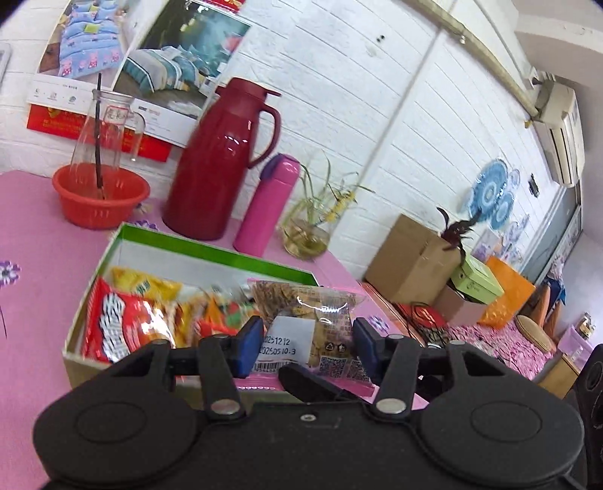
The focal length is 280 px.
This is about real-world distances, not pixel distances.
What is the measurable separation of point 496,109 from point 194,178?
107.6 cm

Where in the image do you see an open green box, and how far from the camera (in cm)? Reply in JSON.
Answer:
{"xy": [211, 249], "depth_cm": 34.9}

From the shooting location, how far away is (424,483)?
3.6cm

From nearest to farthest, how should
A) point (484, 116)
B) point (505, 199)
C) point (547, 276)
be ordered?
1. point (484, 116)
2. point (505, 199)
3. point (547, 276)

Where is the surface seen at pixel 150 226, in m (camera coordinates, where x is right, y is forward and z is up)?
(-0.288, 0.453, 0.057)

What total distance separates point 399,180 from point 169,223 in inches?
25.23

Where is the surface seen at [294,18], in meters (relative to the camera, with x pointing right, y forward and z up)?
(-0.029, 0.431, 0.506)

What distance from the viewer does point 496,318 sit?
1109 millimetres

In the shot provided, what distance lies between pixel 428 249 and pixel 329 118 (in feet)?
1.530

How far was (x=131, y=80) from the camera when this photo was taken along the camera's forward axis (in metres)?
0.366

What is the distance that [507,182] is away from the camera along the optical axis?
3.471 ft

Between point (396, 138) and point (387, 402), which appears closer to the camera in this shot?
point (387, 402)

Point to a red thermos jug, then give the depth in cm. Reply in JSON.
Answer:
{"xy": [222, 161], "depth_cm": 45.5}

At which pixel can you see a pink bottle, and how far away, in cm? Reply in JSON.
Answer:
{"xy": [270, 205], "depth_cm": 49.2}

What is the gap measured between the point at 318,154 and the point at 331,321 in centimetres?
57.7

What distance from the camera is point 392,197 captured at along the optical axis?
818 millimetres

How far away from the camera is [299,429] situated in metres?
0.053

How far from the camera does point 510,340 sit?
117.7 centimetres

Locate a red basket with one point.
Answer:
(100, 198)

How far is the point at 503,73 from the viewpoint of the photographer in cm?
64.6

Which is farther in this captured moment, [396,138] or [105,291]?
[396,138]
